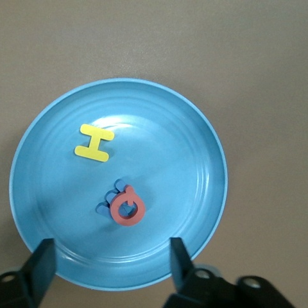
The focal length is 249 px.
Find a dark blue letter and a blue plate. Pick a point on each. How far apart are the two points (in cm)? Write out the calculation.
Dark blue letter: pixel (109, 198), depth ≈ 23.7 cm
Blue plate: pixel (180, 166), depth ≈ 24.8 cm
Gap in the image plane ≈ 7.5 cm
Depth gap = 24.8 − 23.7 = 1.1 cm
Straight-line distance = √(gap in the image plane² + depth gap²) = √(7.5² + 1.1²) = 7.6 cm
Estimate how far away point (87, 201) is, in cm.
24.1
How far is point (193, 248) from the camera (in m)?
0.245
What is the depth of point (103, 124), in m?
0.232
